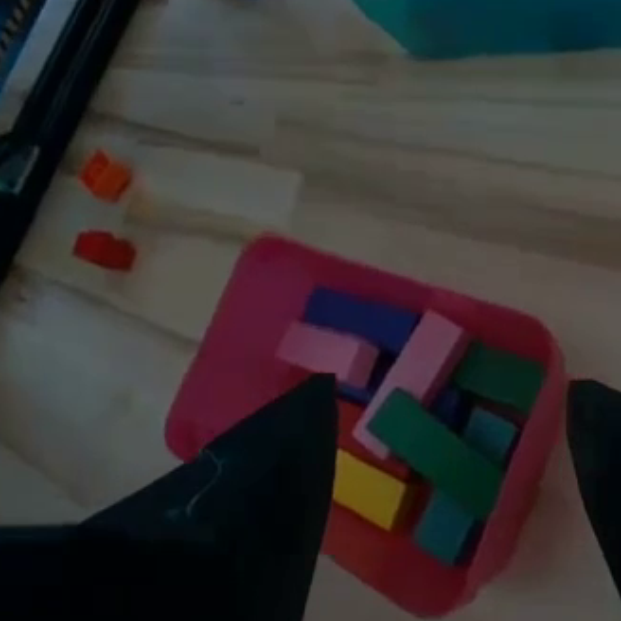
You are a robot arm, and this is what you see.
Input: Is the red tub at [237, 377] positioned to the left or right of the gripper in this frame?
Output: Left
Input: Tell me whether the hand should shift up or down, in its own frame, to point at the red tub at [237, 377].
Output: Down
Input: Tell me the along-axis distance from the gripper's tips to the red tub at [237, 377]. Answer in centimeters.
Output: Around 21.4 cm
